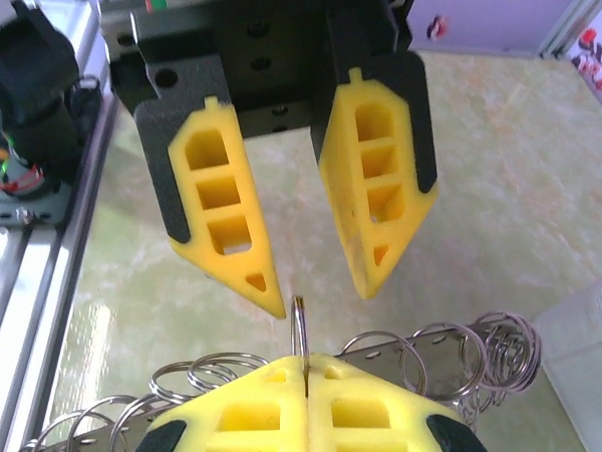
Of the spot at pixel 98,285 and the spot at pixel 216,15, which one is farther from the camera? the spot at pixel 98,285
how far the spot at pixel 216,15 from the spot at pixel 7,355
Give it in mm. 341 millimeters
Q: distance between the spot at pixel 232,227 and the spot at pixel 360,12? Give it in mm. 72 millimeters
Which one's nearer, the spot at pixel 232,227 or the spot at pixel 7,355? the spot at pixel 232,227
Guess how far the spot at pixel 590,372 is from the lens. Give it in mm. 315 millimeters
Check if the spot at pixel 360,12 is closer to camera than the spot at pixel 54,380. Reply YES or NO. YES
What's the straight distance from the spot at pixel 54,380 over to the spot at pixel 98,285? Give it in mm. 82 millimeters
